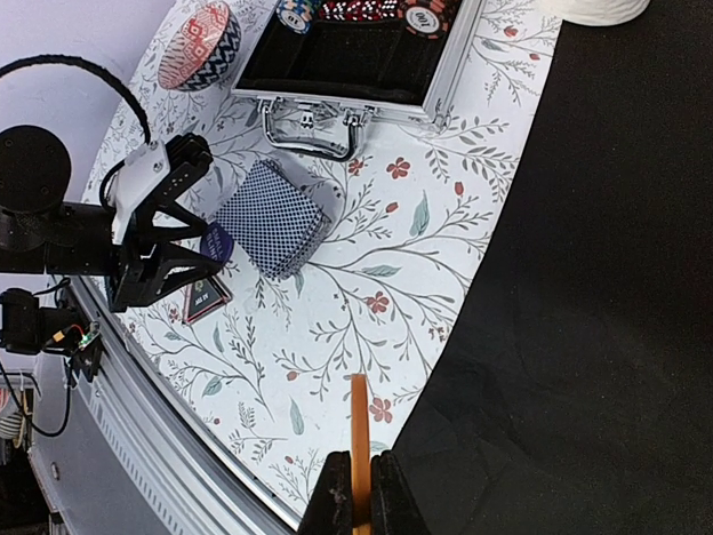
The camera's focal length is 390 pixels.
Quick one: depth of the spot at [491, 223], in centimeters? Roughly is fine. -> About 23 centimeters
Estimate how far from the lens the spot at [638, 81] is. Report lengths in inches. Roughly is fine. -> About 7 inches
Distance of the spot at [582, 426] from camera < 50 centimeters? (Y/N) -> Y
